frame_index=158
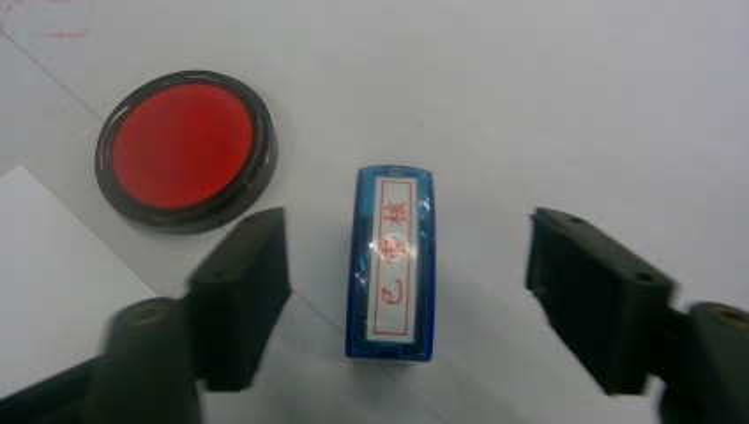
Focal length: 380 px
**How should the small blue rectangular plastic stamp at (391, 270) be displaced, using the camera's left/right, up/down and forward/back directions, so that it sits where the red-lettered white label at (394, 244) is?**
right by 0.1 centimeters; up by 0.6 centimeters; forward by 0.2 centimeters

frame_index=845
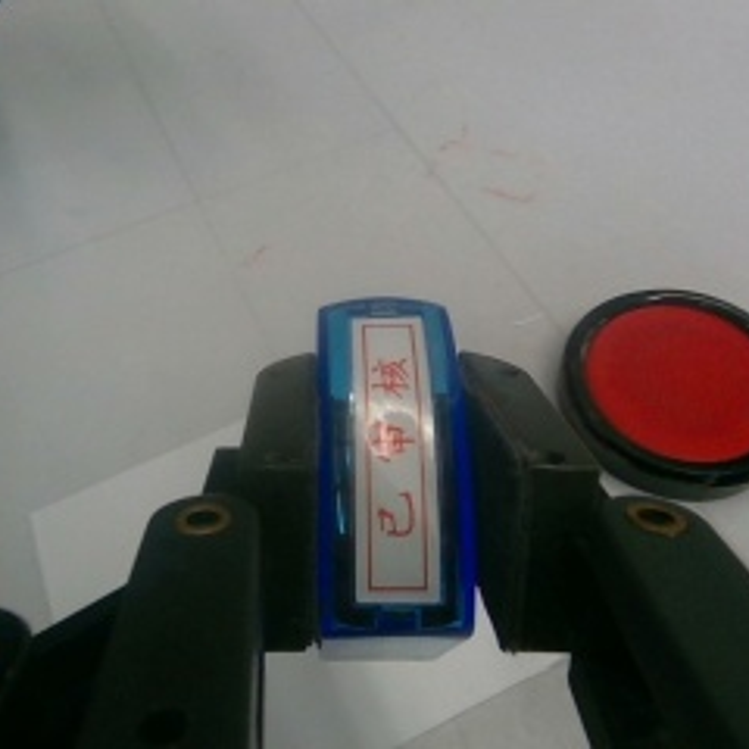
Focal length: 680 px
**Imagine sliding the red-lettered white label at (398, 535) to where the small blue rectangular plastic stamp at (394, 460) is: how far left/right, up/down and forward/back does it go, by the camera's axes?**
left by 0.0 centimeters; up by 0.9 centimeters; forward by 0.3 centimeters

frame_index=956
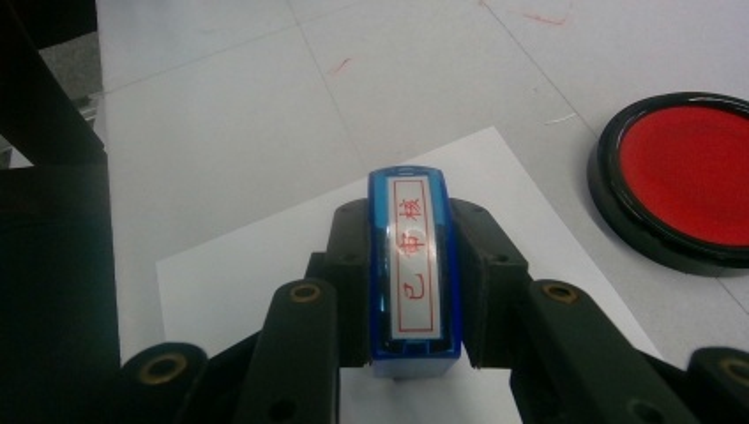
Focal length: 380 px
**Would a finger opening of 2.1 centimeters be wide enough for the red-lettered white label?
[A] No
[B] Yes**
B

